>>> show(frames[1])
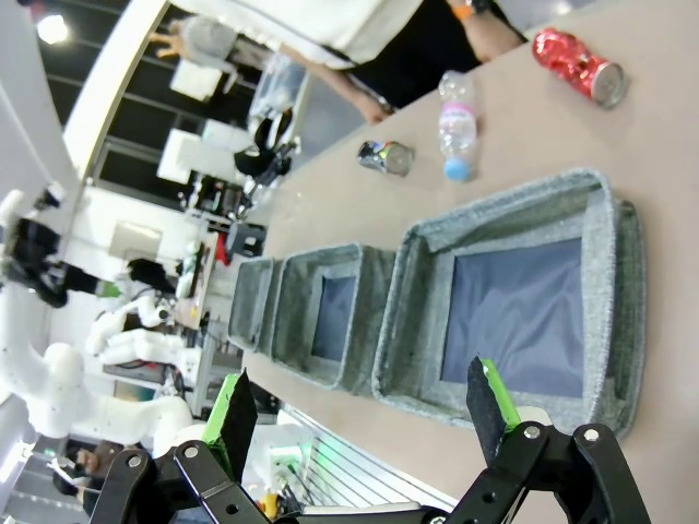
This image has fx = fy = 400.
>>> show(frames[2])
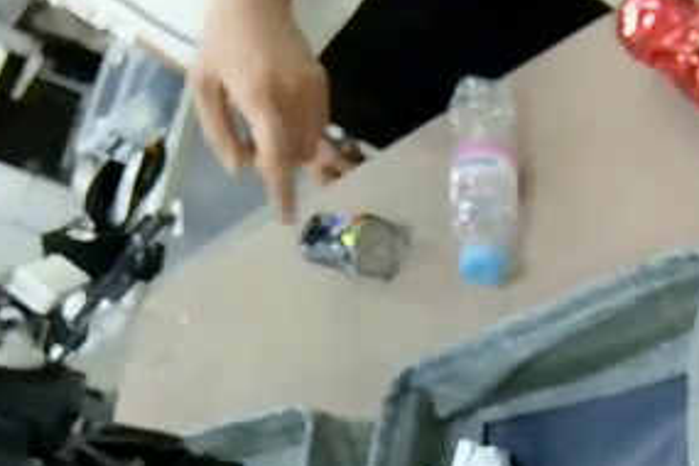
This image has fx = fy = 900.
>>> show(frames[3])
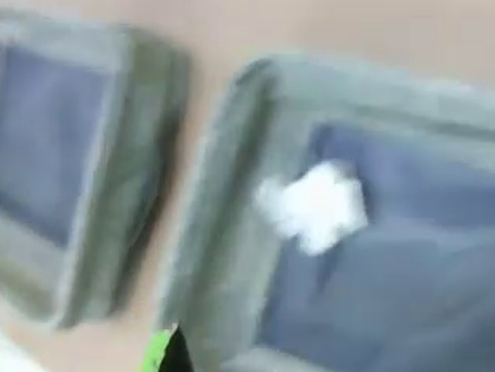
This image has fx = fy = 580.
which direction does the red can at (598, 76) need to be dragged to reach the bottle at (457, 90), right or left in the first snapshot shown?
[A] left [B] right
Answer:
A
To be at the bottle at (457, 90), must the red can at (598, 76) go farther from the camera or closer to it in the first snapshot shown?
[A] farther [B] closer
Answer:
A
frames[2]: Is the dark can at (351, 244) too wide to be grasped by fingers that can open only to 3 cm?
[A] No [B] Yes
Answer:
B
